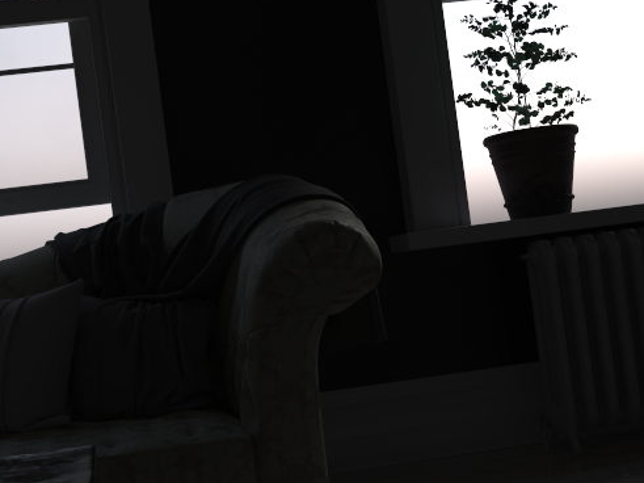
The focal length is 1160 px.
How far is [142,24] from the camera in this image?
4.47 meters

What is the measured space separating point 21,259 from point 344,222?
4.66 ft

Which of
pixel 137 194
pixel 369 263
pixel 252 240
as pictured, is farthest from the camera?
pixel 137 194

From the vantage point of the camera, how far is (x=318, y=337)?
9.84 feet

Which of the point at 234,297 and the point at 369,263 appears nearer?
the point at 369,263

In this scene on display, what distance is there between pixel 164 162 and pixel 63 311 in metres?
1.13

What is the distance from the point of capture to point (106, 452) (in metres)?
2.92

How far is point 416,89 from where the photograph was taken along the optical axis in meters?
4.67

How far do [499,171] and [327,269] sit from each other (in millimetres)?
1845

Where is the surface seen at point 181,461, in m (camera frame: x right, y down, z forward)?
(-0.36, 0.56, 2.92)

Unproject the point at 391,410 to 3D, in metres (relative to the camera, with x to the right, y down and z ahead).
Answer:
(0.28, 0.68, 4.71)

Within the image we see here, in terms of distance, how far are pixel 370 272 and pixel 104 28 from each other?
6.53 feet

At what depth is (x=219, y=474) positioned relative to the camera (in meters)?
2.93

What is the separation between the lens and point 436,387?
4.75 meters

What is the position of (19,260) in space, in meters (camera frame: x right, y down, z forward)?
(-1.04, 0.06, 3.93)

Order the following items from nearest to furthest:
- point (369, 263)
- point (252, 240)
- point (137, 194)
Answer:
1. point (369, 263)
2. point (252, 240)
3. point (137, 194)

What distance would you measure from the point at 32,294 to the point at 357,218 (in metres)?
1.23

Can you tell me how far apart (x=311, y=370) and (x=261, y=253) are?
0.34 metres

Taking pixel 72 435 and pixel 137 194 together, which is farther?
pixel 137 194

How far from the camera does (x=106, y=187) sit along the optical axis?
177 inches

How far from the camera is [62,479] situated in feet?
5.37

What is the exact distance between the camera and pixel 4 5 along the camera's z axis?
4.41 meters
